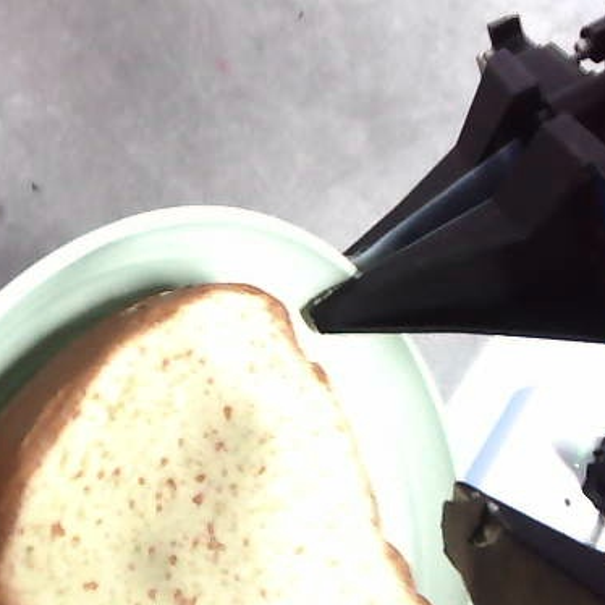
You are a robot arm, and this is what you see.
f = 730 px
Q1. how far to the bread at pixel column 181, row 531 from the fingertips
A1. ~1.1 centimetres

